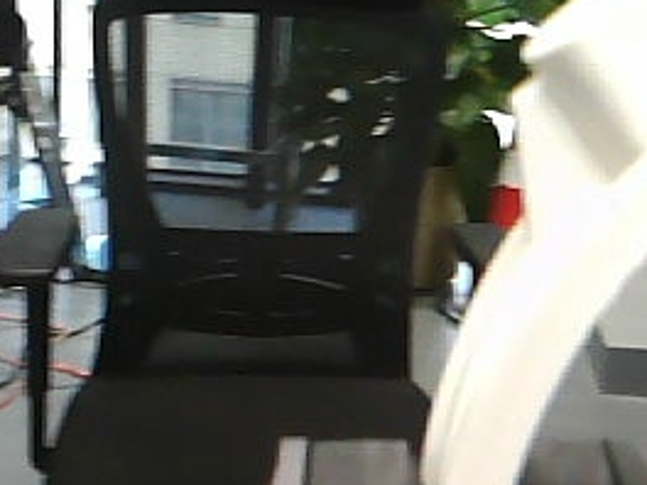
Depth to the surface at [292, 353], please. Report lengths in metres.
1.74 m
How far does the surface at [275, 395] sit from the black office chair at pixel [246, 268]? Report lengths in metres.
0.18 m
Which of these two is further from the camera: the surface at [170, 329], the surface at [584, 481]?
The surface at [170, 329]
Depth to the surface at [231, 255], please. Report lengths in metres.
1.68 m
